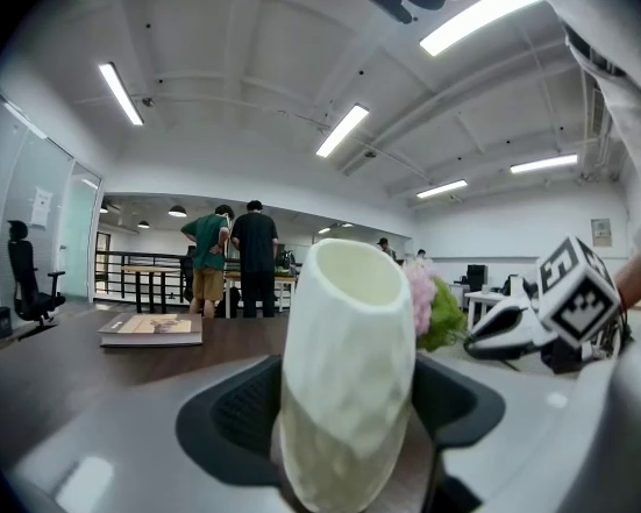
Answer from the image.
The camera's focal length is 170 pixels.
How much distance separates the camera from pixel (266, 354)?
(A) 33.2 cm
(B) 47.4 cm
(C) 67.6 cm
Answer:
(A) 33.2 cm
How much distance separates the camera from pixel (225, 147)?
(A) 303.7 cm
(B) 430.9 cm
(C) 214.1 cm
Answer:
(A) 303.7 cm
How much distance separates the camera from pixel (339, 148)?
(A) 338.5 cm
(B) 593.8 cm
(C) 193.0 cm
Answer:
(A) 338.5 cm
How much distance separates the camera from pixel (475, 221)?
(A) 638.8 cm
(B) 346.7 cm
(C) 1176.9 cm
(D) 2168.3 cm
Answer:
(B) 346.7 cm
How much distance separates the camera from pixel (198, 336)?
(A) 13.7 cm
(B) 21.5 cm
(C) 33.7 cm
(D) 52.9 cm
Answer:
(C) 33.7 cm
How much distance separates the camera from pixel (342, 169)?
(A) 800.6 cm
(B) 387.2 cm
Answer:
(B) 387.2 cm
